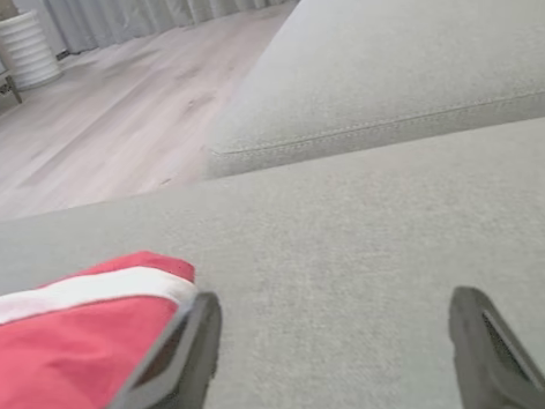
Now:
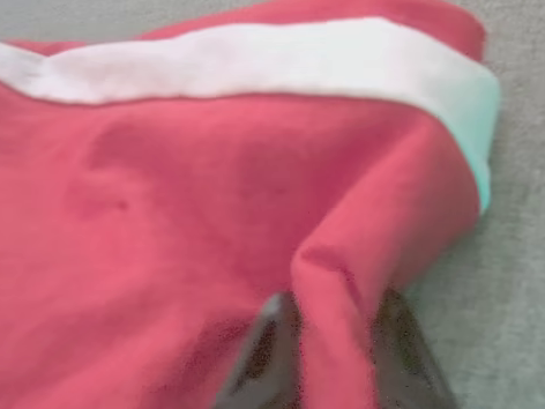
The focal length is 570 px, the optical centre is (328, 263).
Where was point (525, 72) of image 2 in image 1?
[223, 286]
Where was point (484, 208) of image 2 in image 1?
hidden
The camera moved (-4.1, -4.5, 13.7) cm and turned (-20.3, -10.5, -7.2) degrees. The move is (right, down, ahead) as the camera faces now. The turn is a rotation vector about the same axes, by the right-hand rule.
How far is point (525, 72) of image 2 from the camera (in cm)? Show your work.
Same point in image 1: (223, 286)
Lens distortion: small
With the camera's turn undone = (223, 286) rotated by (20.3, 10.5, 7.2) degrees = (338, 72)
Parallax in x = 338 - 525 = -187 px
Pixels from centre = 338 - 328 = 10 px
Depth = (focal length · move right - pixels from centre · move ahead) / parallax = (570 · (-4.1) - 10 · 13.7) / (-187) = (-2337 - 137) / (-187) = -2474 / (-187) = 13.2 cm
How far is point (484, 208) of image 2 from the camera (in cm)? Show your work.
Same point in image 1: hidden, so can't triangulate
Estimated depth ≈ 10.6 cm
